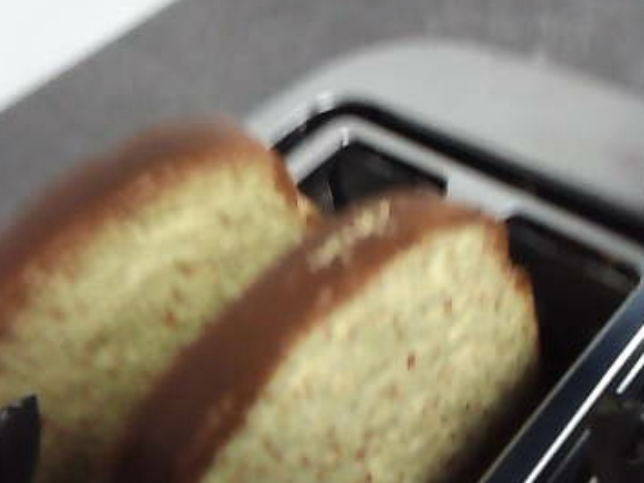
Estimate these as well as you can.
Query: What's the remaining forward stroke to the bread at pixel 303,436 in cm? Round it.
Result: 1
Query: What translation, sideways and vertical only, points the jaws at the bread at pixel 303,436 in cm? Round it.
Result: left by 0; down by 1
